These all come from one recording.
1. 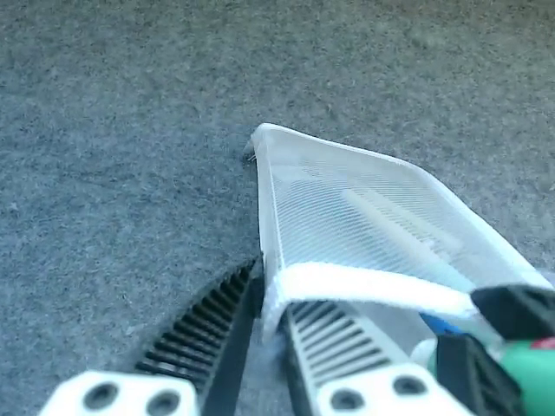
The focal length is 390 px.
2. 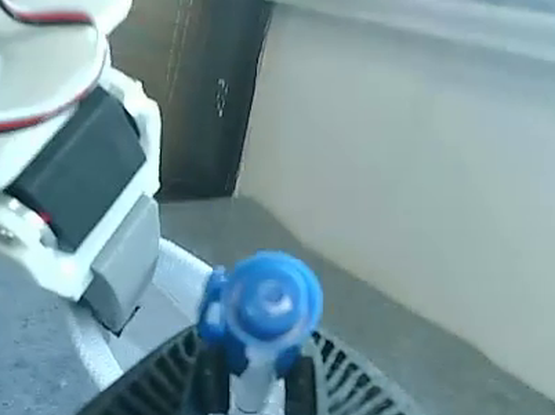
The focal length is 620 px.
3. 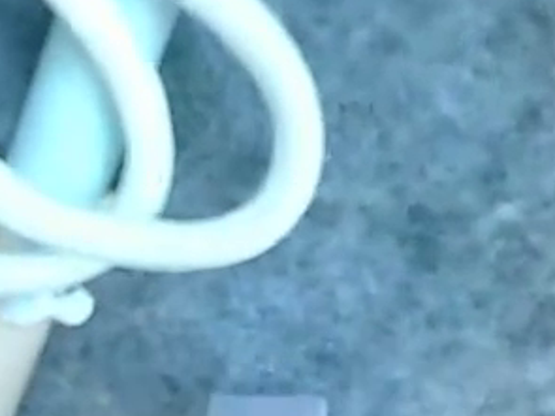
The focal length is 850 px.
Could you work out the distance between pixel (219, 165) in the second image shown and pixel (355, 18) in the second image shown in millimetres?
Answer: Just about 268 mm.
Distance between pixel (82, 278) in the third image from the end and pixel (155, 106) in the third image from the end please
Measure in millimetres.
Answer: It comes to 141 mm.
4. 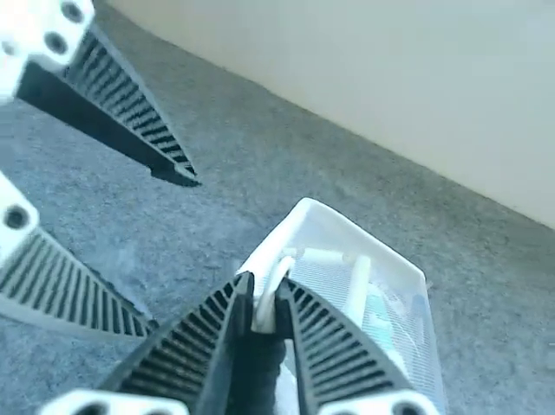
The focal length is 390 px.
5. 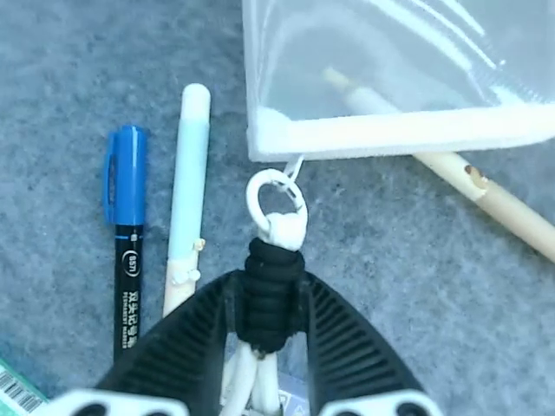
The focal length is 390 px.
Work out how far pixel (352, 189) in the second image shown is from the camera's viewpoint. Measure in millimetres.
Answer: Roughly 668 mm from the viewpoint.
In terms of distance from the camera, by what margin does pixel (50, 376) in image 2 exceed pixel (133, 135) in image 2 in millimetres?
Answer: About 207 mm further away.
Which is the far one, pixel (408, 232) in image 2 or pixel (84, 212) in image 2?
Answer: Farther: pixel (408, 232) in image 2
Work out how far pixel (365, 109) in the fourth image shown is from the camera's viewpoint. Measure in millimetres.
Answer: It's 530 mm away.
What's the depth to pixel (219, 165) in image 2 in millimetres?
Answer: Around 815 mm.
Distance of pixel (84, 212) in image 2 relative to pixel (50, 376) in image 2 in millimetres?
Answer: Around 255 mm, point to point.
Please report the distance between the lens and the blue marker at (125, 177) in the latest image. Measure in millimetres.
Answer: 160 mm or so.
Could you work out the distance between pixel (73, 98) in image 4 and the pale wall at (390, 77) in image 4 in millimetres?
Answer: About 431 mm, straight-line.
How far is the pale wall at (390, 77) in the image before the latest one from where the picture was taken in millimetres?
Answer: Around 493 mm.
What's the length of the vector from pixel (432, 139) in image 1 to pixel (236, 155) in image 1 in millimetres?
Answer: Looks like 160 mm.
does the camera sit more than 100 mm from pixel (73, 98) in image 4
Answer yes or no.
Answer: yes
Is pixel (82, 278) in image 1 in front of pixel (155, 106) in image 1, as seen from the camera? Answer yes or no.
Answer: yes
